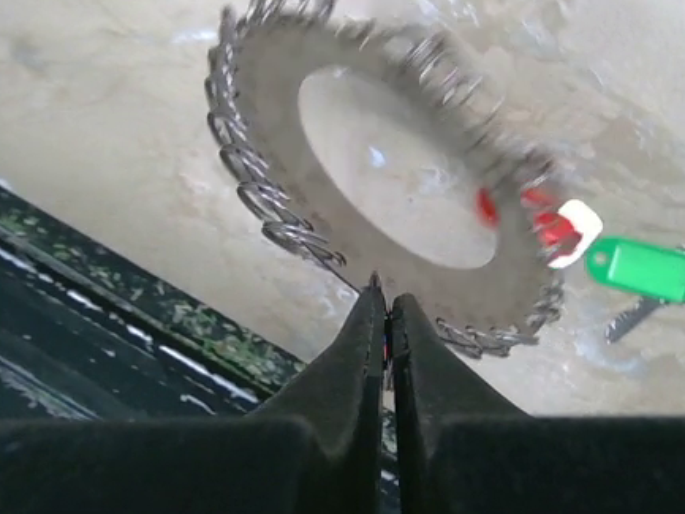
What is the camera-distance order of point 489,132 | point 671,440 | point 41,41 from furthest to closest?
point 41,41, point 489,132, point 671,440

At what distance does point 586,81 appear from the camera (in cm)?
24.9

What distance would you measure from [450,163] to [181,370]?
0.18m

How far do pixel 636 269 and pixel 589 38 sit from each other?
9.9cm

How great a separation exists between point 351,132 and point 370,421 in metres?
0.22

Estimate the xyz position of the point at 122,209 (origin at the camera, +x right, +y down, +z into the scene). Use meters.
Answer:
(-0.111, -0.024, 0.325)

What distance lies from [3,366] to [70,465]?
0.38 m

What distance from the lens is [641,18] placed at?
0.24 meters

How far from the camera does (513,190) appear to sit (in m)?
0.27

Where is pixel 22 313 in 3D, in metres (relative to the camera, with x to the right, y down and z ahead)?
(-0.175, 0.031, 0.354)

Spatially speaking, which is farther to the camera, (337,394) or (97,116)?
(97,116)

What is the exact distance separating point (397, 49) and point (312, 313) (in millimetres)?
131

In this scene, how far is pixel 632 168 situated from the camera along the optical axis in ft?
0.83

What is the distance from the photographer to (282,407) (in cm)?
8.1

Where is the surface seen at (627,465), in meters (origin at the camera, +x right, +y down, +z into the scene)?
(0.015, 0.011, 0.032)

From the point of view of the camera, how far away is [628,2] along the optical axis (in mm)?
238

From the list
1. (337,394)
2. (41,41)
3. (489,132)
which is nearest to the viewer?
(337,394)

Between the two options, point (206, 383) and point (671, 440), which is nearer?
point (671, 440)

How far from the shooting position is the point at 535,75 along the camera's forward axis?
254 mm

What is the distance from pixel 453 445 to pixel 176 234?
11.81 inches

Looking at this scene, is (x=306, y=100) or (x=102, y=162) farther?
(x=102, y=162)

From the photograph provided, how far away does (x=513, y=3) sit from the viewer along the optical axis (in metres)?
0.25

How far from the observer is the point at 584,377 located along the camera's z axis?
27.9cm
